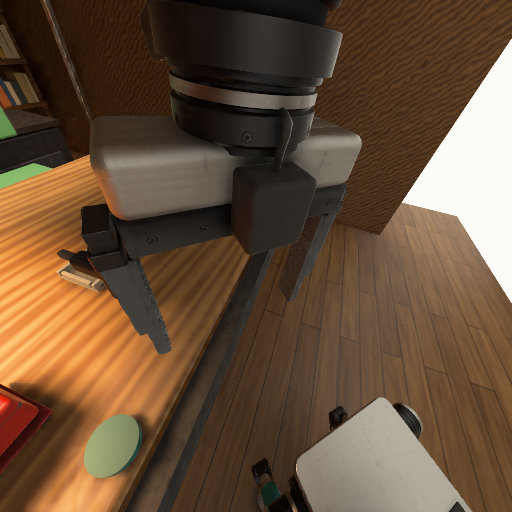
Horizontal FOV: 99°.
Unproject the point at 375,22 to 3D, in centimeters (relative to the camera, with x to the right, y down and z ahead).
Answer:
(80.0, -156.4, 144.4)

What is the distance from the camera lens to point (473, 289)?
1.984 metres

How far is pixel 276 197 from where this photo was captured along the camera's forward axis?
0.279 ft

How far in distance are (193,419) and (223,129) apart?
0.681m

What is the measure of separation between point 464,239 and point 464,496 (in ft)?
8.259

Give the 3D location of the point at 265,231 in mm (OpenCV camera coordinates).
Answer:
(4, -11, 96)

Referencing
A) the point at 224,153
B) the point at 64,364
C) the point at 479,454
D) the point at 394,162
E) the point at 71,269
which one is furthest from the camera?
the point at 394,162

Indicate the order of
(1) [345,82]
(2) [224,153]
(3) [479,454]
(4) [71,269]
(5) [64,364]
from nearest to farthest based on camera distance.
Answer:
1. (2) [224,153]
2. (5) [64,364]
3. (4) [71,269]
4. (3) [479,454]
5. (1) [345,82]

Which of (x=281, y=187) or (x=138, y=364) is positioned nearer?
(x=281, y=187)

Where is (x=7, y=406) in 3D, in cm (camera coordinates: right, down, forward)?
(-43.7, 26.5, 37.9)

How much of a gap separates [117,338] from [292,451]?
3.359 feet

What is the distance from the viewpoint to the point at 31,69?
245.3 cm

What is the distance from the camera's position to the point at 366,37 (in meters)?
1.500

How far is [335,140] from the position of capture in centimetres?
11.0

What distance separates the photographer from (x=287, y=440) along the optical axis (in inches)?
42.81

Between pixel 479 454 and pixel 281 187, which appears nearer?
pixel 281 187

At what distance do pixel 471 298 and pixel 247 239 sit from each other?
265.3 centimetres

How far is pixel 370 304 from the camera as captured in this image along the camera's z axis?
5.700 ft

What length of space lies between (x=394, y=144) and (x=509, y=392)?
6.330 feet

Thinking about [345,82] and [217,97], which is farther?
[345,82]

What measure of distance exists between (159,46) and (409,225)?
3213 millimetres

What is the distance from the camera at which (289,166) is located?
0.096 m

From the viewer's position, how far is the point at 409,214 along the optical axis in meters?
2.827
